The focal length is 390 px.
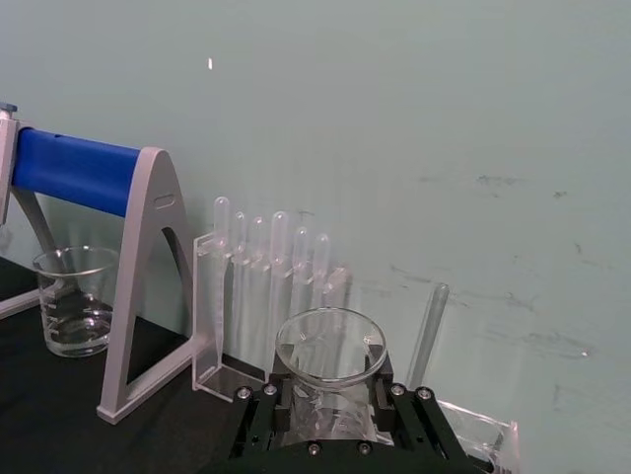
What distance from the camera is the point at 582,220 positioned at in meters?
0.307

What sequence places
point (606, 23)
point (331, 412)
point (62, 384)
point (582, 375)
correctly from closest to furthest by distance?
point (331, 412) → point (606, 23) → point (582, 375) → point (62, 384)

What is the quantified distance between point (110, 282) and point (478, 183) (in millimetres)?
434

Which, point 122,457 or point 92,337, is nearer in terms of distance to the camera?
point 122,457

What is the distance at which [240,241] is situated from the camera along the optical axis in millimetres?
396

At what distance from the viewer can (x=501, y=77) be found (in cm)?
30.5

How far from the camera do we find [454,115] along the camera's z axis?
32.7 centimetres

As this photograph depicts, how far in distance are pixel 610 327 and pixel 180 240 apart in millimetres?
412

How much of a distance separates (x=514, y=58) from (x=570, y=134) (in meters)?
0.073

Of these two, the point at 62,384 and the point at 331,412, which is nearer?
the point at 331,412

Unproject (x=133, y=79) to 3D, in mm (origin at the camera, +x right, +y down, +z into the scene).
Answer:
(-220, -193, 473)

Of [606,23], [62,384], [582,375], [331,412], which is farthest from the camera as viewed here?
[62,384]

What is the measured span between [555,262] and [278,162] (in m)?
0.275

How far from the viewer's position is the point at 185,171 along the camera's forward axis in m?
0.474

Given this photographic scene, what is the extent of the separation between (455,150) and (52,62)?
0.543 m

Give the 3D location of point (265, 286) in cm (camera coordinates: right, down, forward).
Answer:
(-5.6, 5.8, 45.7)

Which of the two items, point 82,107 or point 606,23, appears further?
point 82,107

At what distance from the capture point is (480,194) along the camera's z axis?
334mm

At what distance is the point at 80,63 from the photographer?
50.5cm

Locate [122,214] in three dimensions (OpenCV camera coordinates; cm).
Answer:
(-18.9, -2.2, 38.4)

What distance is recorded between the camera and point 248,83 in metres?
0.405

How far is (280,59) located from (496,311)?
317mm

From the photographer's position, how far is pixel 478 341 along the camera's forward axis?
1.212ft
